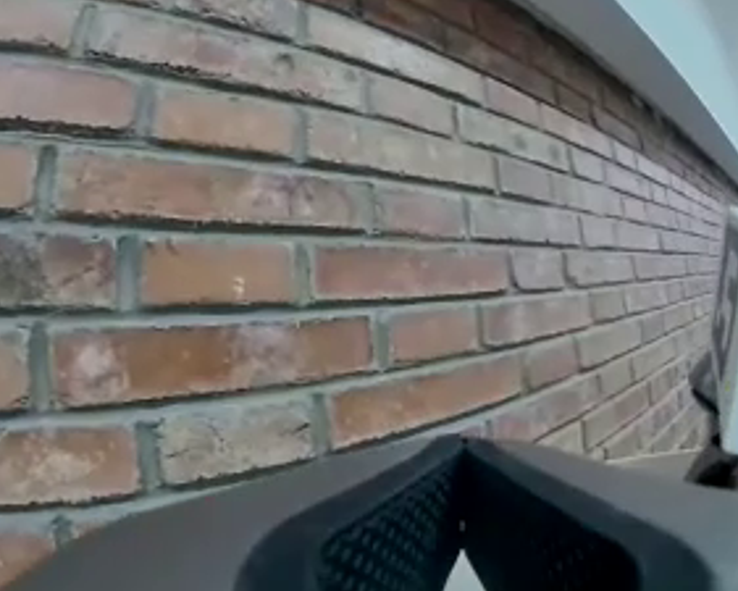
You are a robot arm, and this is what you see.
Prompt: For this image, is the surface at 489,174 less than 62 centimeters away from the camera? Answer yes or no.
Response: yes

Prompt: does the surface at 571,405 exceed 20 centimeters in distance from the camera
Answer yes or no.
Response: yes

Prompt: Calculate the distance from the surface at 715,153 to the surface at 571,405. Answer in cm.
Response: roughly 129 centimeters

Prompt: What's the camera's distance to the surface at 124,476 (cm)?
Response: roughly 24 centimeters

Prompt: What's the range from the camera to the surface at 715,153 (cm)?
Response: roughly 103 centimeters

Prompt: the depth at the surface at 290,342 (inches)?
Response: roughly 12 inches

